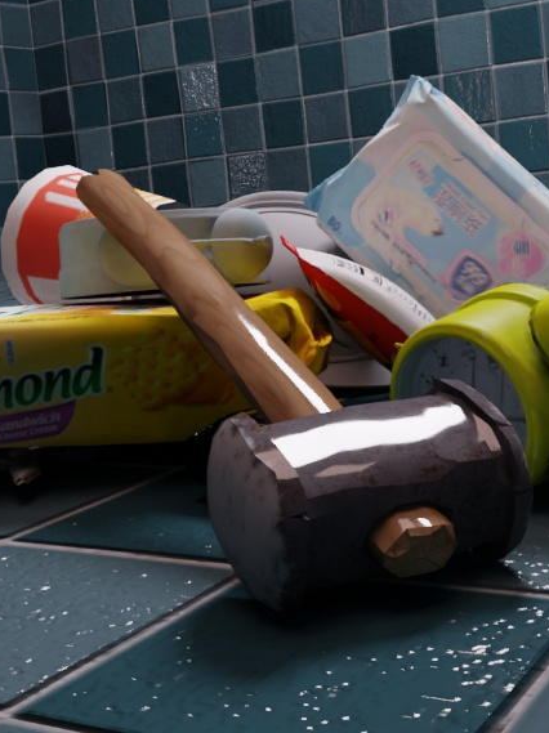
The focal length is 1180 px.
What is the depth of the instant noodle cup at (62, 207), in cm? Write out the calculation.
Endpoints: (20, 303), (149, 192)
Actual span ≈ 13.5 cm
Apparent span = √((149 − 20)² + (303 − 192)²) = 170 px
Distance from the camera = focal length × actual span / apparent span = 1180 × 13.5 / 170 = 93.7 cm
